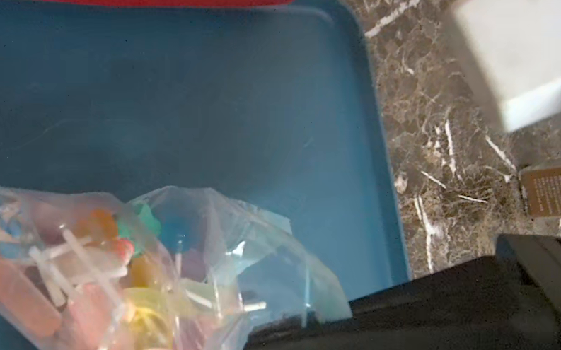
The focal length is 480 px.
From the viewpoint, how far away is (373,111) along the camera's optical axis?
337mm

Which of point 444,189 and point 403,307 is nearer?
point 403,307

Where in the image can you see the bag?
[102, 294]

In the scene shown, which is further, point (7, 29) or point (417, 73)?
point (417, 73)

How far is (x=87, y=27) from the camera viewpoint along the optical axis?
0.21 meters

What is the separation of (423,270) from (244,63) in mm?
196

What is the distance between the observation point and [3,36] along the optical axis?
7.09 inches

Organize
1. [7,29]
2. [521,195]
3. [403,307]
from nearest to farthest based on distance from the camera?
[403,307] < [7,29] < [521,195]

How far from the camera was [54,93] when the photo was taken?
0.631 ft

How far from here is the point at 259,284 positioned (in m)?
0.17

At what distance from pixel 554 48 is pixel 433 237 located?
0.938ft

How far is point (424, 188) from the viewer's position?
0.39 meters

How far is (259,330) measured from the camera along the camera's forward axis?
0.16m

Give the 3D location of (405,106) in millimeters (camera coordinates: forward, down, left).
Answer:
(385, -46, -83)

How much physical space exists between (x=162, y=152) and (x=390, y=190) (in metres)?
0.17

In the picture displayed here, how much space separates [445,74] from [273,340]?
32.5 cm

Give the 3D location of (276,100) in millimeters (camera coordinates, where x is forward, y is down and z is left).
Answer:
(287, -40, 6)

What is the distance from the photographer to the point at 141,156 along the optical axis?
8.63 inches
